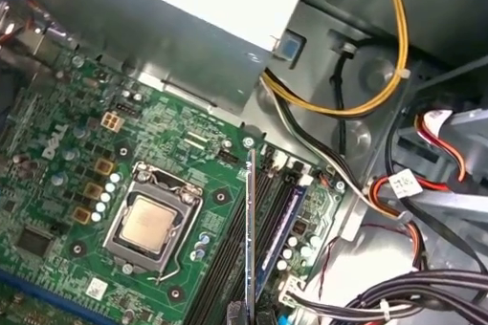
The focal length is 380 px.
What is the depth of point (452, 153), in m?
0.203
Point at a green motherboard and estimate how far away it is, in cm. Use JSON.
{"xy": [119, 179], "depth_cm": 25.7}
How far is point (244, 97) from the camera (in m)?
0.209
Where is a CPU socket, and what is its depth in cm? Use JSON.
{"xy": [159, 208], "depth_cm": 25.8}
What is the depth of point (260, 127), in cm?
28.0
